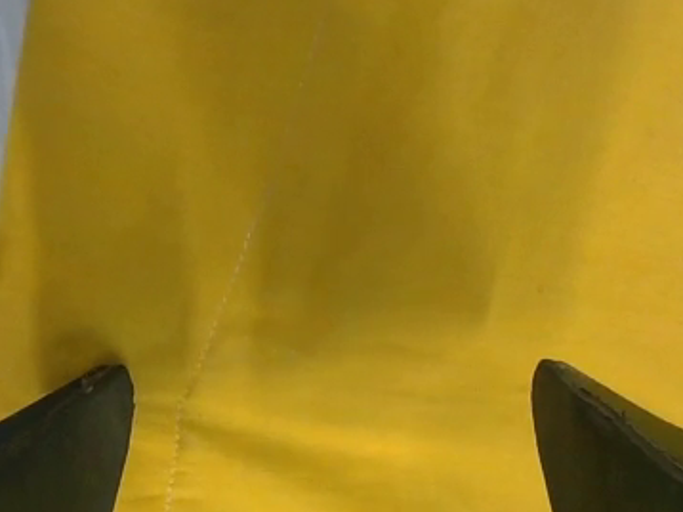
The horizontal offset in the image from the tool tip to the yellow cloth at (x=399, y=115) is 12 millimeters right.
